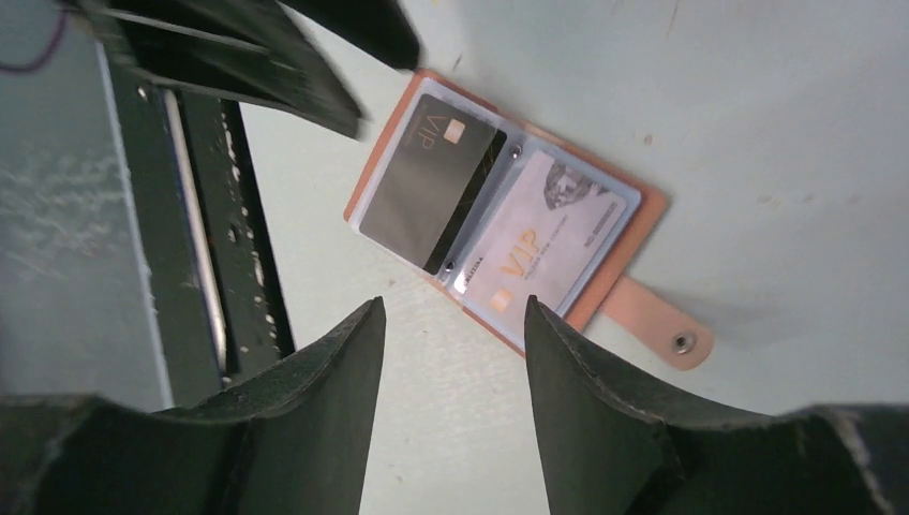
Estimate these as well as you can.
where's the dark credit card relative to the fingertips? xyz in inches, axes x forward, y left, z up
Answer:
[3.8, 0.1, 3.0]
